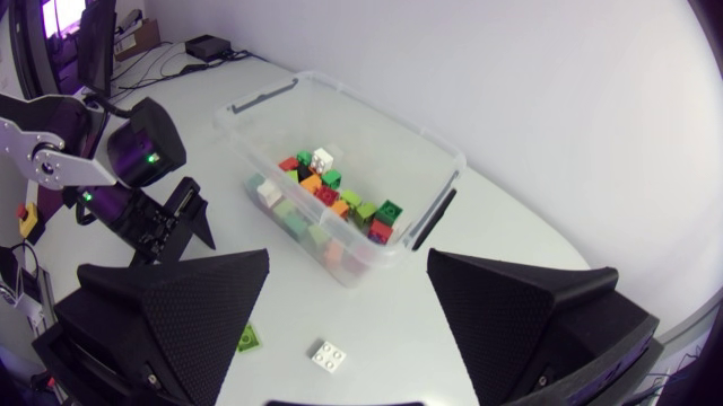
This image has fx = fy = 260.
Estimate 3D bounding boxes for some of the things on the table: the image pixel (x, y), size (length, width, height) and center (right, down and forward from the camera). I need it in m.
clear plastic bin: [380, 156]; [0.293, 0.198, 0.177]; [-0.049, -0.031, 0.352] m

